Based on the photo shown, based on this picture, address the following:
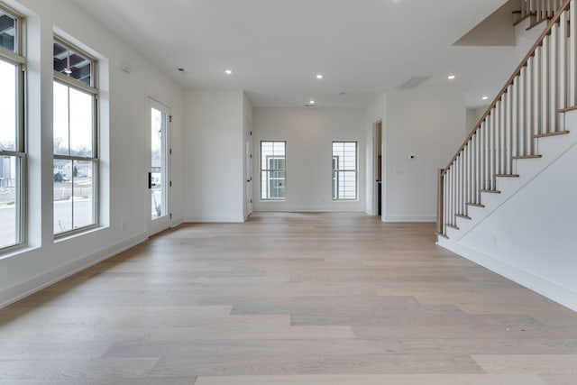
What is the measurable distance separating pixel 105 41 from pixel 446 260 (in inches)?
205

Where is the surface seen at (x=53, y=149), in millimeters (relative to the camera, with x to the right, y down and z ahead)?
(-2410, -444, 3039)

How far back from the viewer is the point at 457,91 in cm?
682

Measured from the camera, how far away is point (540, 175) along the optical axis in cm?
269

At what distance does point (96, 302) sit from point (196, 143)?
4783mm

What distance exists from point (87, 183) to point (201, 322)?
2.67 metres

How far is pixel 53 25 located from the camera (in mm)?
2984

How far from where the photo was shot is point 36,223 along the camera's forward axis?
9.16 feet

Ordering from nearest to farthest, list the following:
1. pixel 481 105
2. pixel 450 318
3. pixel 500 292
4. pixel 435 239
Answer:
pixel 450 318, pixel 500 292, pixel 435 239, pixel 481 105

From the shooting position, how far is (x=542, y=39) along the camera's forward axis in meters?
2.78

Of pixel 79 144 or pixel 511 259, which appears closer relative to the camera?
pixel 511 259

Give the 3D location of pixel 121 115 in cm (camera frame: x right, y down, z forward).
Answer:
(-237, -108, 419)

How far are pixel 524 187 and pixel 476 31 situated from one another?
9.78 ft

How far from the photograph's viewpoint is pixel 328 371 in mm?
1592

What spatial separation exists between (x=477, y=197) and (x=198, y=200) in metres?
5.43

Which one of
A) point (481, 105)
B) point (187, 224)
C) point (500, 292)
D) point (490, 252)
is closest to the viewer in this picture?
point (500, 292)

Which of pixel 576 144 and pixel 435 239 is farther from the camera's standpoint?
pixel 435 239

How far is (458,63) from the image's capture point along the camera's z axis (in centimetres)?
521

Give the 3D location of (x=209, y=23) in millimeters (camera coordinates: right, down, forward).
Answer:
(-1005, -2148, 3773)

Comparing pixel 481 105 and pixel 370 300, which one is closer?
pixel 370 300

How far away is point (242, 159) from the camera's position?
22.4 ft

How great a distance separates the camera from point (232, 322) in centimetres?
212

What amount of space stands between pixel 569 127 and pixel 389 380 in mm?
2478
